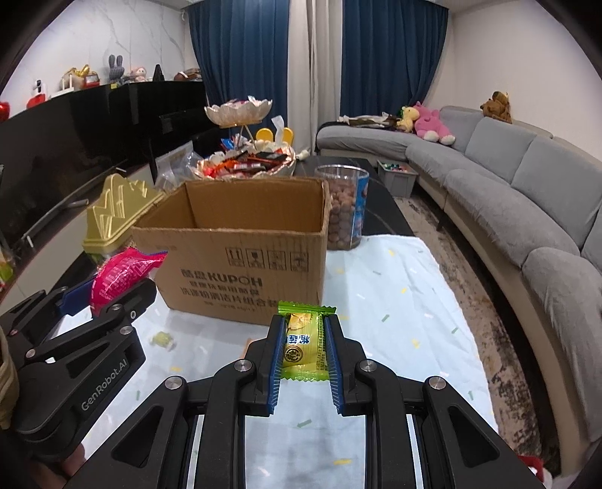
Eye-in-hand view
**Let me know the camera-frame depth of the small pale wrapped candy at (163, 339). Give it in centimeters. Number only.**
26.4

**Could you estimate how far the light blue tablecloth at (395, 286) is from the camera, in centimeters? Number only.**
35.5

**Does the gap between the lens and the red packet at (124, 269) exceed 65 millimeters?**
Yes.

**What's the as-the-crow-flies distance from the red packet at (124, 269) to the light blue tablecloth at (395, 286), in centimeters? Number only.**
35.8

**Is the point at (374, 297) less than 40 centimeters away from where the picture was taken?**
Yes.

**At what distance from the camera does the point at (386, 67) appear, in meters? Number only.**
1.808

